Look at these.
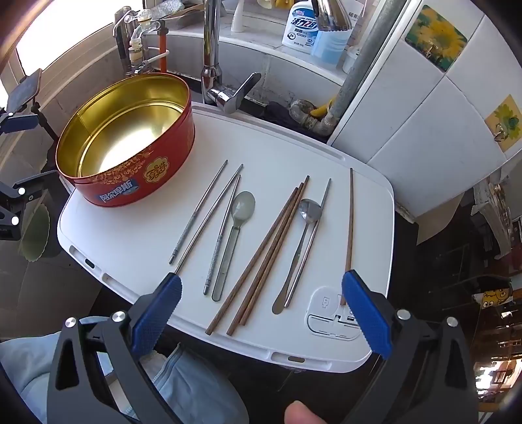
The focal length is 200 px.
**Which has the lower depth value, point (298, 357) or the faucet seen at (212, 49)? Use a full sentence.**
Of point (298, 357) and the faucet seen at (212, 49), the one in front from the camera's view is point (298, 357).

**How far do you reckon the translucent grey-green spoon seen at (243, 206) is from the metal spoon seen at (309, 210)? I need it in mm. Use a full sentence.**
The segment joining the translucent grey-green spoon seen at (243, 206) and the metal spoon seen at (309, 210) has a length of 98 millimeters.

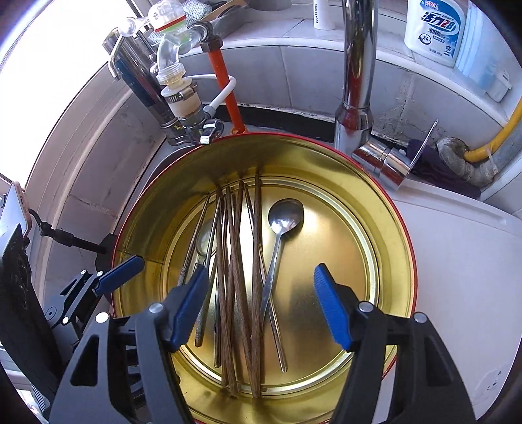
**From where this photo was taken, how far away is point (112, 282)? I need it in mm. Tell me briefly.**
The picture puts point (112, 282) at a depth of 137 millimeters.

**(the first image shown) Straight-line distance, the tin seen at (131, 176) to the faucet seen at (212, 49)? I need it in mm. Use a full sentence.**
The 3D distance between the tin seen at (131, 176) and the faucet seen at (212, 49) comes to 272 millimeters.

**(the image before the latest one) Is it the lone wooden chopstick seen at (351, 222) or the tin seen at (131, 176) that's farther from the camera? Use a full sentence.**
Of the two, the lone wooden chopstick seen at (351, 222) and the tin seen at (131, 176), the farther is the lone wooden chopstick.

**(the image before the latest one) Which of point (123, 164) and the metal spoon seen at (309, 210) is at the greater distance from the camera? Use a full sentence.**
Comparing how far point (123, 164) and the metal spoon seen at (309, 210) are from the camera, the farther is the metal spoon seen at (309, 210).

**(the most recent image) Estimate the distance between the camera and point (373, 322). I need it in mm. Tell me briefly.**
The distance from the camera to point (373, 322) is 62 millimeters.

